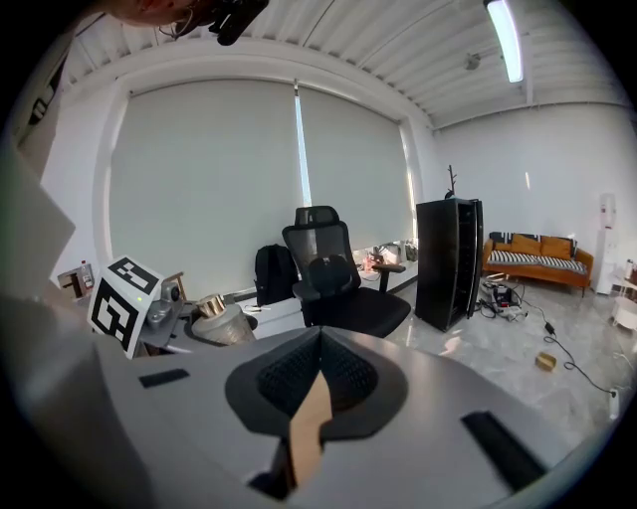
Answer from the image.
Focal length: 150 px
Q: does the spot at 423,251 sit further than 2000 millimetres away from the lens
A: No
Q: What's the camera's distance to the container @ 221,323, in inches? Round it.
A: It's roughly 6 inches from the lens.
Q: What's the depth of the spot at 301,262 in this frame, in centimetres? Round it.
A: 107 centimetres.
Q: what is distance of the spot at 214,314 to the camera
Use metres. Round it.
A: Maybe 0.15 metres.
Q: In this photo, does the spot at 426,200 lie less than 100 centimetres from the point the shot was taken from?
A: No
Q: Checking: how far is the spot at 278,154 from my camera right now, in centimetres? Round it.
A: Roughly 123 centimetres.
